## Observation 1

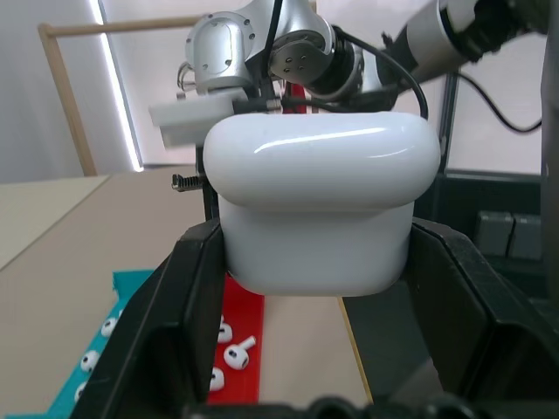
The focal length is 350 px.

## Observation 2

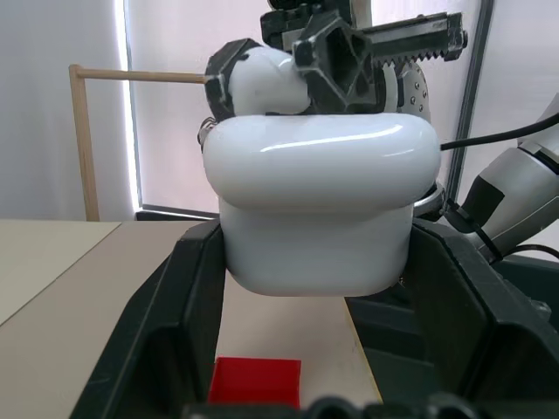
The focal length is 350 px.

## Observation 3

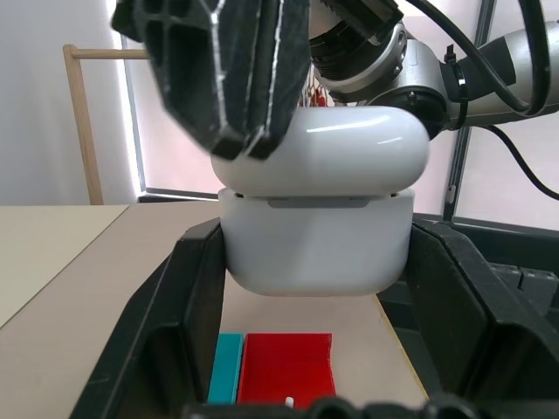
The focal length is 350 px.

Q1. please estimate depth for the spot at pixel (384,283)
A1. Roughly 0.088 meters

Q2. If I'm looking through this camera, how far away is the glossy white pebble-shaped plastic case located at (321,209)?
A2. Roughly 0.083 meters

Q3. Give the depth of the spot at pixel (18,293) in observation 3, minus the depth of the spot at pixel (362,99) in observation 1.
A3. 0.064 meters

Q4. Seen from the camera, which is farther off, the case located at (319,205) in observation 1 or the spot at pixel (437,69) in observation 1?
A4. The spot at pixel (437,69) in observation 1

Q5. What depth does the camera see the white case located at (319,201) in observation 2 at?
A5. Roughly 0.075 meters

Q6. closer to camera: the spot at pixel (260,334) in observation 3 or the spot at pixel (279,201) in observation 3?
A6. The spot at pixel (279,201) in observation 3

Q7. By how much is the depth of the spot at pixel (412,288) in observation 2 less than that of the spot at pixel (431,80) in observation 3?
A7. 0.157 meters

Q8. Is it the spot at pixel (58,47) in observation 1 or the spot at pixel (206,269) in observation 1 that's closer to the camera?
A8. The spot at pixel (206,269) in observation 1

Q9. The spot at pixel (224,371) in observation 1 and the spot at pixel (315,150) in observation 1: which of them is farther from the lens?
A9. The spot at pixel (224,371) in observation 1

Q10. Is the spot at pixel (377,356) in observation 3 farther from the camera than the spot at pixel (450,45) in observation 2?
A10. Yes

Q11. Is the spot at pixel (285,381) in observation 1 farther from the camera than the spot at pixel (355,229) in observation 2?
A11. Yes

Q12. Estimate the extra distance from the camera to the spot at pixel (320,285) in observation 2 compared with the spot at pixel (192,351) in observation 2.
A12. Roughly 0.027 meters

